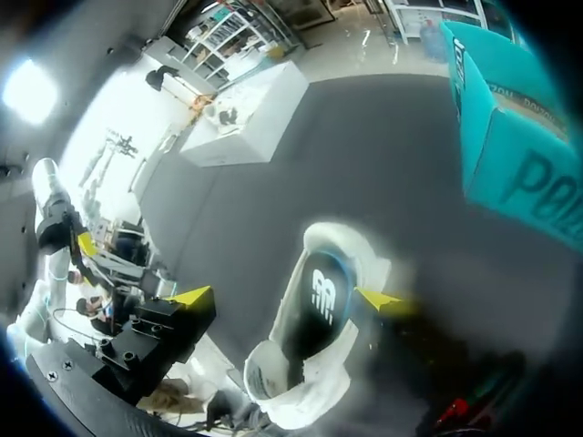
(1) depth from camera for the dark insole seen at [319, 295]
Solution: 0.173 metres
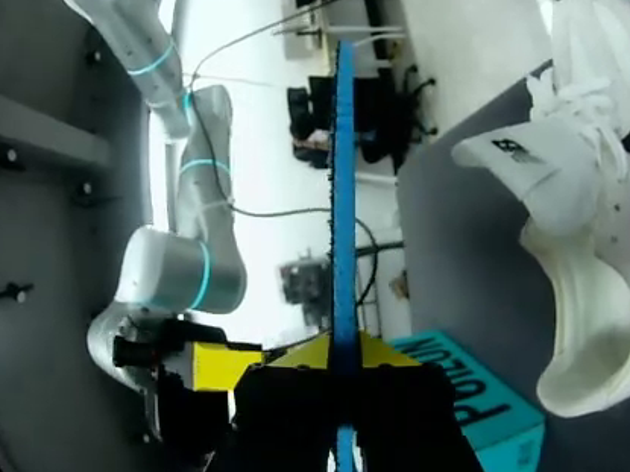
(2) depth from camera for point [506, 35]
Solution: 1.124 metres
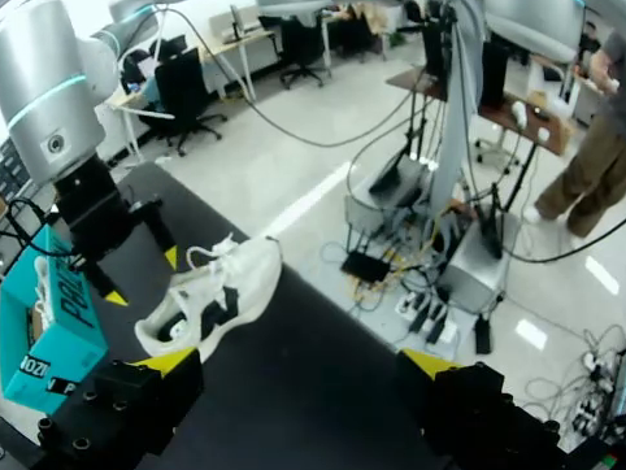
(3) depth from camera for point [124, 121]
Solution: 2.354 metres
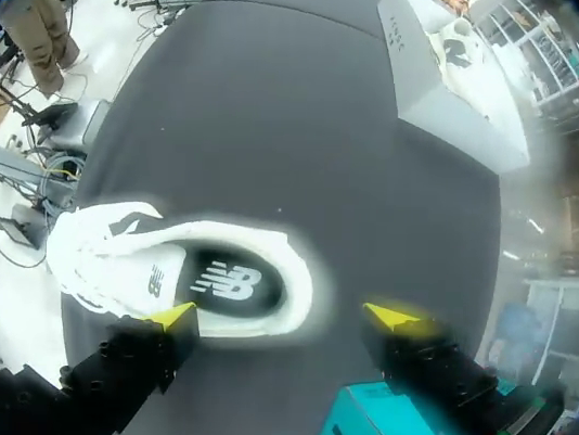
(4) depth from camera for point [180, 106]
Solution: 0.238 metres
